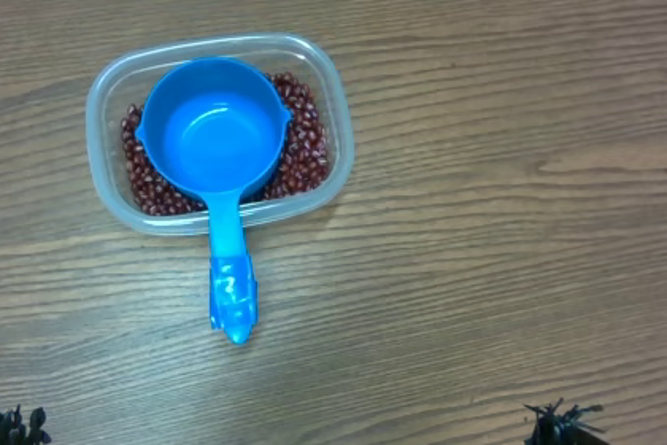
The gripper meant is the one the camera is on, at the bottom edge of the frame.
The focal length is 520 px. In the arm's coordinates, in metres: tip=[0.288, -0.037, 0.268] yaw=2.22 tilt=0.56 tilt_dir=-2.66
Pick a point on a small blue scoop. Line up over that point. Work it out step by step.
Small blue scoop: pixel (212, 132)
Where the gripper would land: (239, 349)
Error right in the image ≈ -0.022 m
Error up in the image ≈ 0.148 m
Image right, in the arm's axes = (cos(yaw), sin(yaw)) = (cos(2.22), sin(2.22)) = (-0.605, 0.797)
Image up, in the arm's axes = (-sin(yaw), cos(yaw)) = (-0.797, -0.605)
Move = error right × image right + error up × image up = -0.022 × (-0.605, 0.797) + 0.148 × (-0.797, -0.605) = (-0.105, -0.107) m
New position = tip + move = (0.288, -0.037) + (-0.105, -0.107) = (0.183, -0.144) m
Distance to move = √((-0.105)² + (-0.107)²) = 0.150 m
Lined up already (within 0.02 m)? 0.150 ≥ 0.02, so no
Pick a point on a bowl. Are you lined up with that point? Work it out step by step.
Bowl: pixel (278, 53)
Where the gripper would land: (239, 349)
Error right in the image ≈ 0.021 m
Error up in the image ≈ 0.193 m
Image right, in the arm's axes = (cos(yaw), sin(yaw)) = (cos(2.22), sin(2.22)) = (-0.605, 0.797)
Image up, in the arm's axes = (-sin(yaw), cos(yaw)) = (-0.797, -0.605)
Move = error right × image right + error up × image up = 0.021 × (-0.605, 0.797) + 0.193 × (-0.797, -0.605) = (-0.167, -0.100) m
New position = tip + move = (0.288, -0.037) + (-0.167, -0.100) = (0.121, -0.137) m
Distance to move = √((-0.167)² + (-0.100)²) = 0.195 m
Lined up (within 0.02 m)? 0.195 ≥ 0.02, so no
